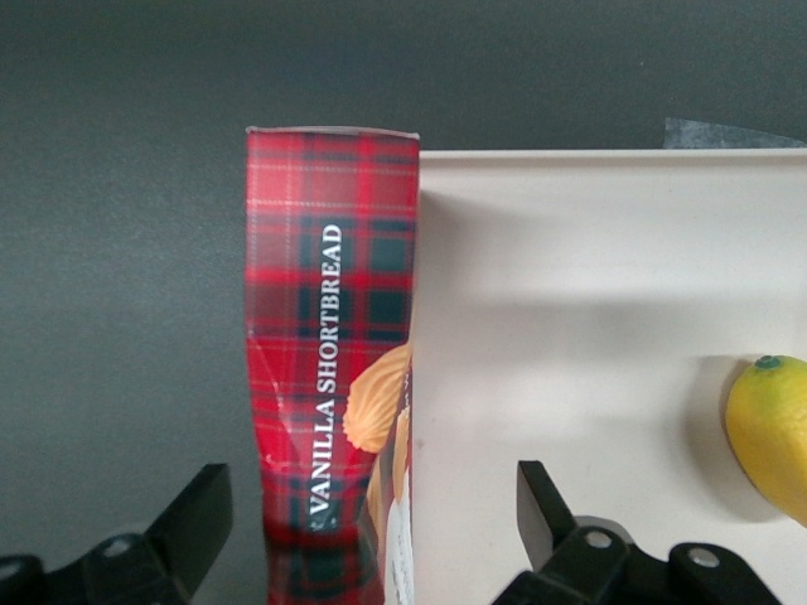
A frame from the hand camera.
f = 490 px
<question>Where in the image can you see any box?</question>
<answer>(330, 366)</answer>
